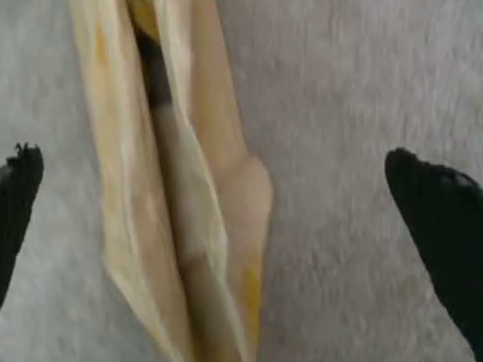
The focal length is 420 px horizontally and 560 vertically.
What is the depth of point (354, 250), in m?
0.191
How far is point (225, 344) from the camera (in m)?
0.149
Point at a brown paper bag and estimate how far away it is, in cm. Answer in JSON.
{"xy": [188, 196], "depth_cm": 16.1}
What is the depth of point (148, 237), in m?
0.161
